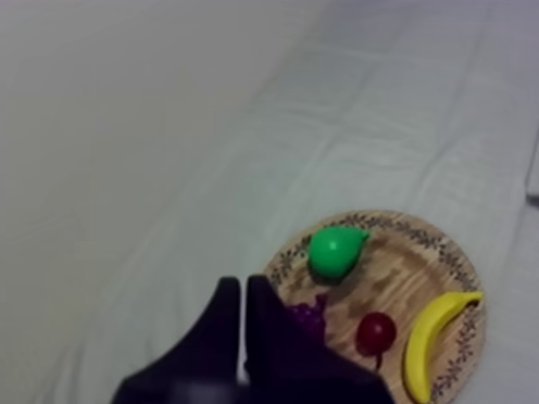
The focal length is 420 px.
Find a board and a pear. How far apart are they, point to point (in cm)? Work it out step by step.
Board: at (430, 269), depth ~ 52.7 cm
Pear: at (336, 250), depth ~ 54.1 cm
Difference across the image ~ 13.9 cm
Depth difference = 54.1 - 52.7 = 1.4 cm
Total distance = sqrt(difference across the image**2 + depth difference**2) = sqrt(13.9**2 + 1.4**2) = 14.0 cm
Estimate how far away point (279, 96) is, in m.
0.84
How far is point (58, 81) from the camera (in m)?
0.55
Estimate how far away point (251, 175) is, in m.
0.74
